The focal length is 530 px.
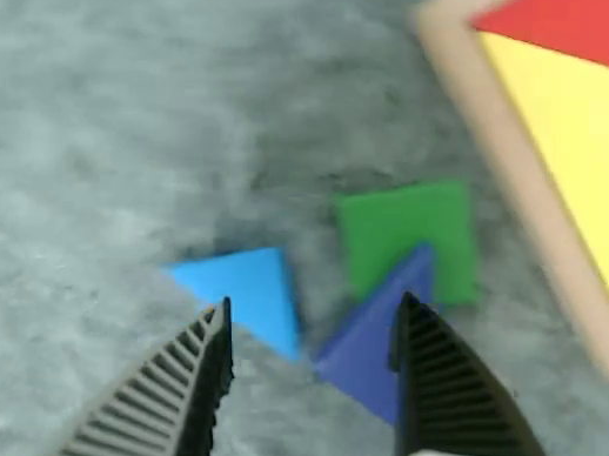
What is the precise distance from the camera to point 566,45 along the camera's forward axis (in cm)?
14.1

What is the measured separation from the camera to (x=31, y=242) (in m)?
0.15

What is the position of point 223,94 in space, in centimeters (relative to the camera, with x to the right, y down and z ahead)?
(-2.2, -3.6, 14.6)

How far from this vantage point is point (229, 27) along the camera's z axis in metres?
0.14

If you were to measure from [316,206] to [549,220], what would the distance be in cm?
6.3

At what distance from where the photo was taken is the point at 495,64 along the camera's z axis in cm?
14.2

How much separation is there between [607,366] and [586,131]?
6.8 centimetres

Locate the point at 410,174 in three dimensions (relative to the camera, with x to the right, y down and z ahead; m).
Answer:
(0.030, -0.015, 0.153)

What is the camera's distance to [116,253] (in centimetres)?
14.9

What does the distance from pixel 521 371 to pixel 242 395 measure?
0.08 meters

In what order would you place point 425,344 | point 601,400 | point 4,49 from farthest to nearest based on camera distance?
point 601,400 → point 4,49 → point 425,344

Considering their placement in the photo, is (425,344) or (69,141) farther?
(69,141)

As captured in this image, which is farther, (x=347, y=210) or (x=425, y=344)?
(x=347, y=210)

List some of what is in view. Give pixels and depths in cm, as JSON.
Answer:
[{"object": "green square", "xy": [405, 236], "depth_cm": 14.6}, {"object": "dark blue triangle", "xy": [373, 343], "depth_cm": 14.3}, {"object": "tabletop", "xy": [54, 106], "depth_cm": 14.3}, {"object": "tray", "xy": [494, 140], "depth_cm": 14.6}]

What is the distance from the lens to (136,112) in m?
0.14

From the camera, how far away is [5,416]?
15.2cm

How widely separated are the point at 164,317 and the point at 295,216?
0.05 m

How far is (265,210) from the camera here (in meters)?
0.15
